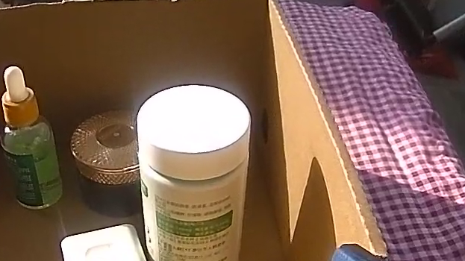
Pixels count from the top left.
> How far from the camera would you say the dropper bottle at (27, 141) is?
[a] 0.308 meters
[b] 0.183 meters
a
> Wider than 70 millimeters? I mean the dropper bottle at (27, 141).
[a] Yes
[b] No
b
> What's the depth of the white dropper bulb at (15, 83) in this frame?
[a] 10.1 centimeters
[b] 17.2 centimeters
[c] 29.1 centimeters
c
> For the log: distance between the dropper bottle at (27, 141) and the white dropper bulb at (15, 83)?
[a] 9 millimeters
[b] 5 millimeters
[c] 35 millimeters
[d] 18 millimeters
c
